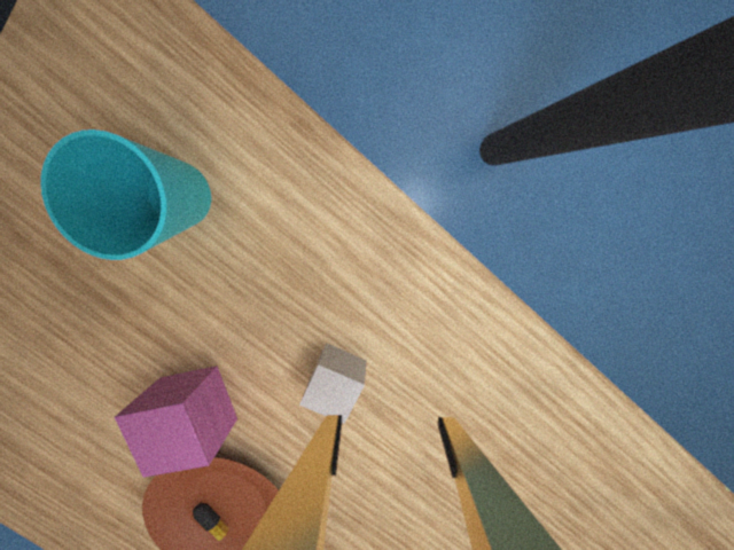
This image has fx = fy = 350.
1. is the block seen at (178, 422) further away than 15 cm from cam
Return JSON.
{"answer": true}
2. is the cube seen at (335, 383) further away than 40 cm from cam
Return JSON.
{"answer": false}
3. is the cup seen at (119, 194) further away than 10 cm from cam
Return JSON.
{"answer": true}
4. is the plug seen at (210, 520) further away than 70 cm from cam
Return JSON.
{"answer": false}
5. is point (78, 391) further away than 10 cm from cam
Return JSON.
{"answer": true}
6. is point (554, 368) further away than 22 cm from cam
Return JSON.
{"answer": true}
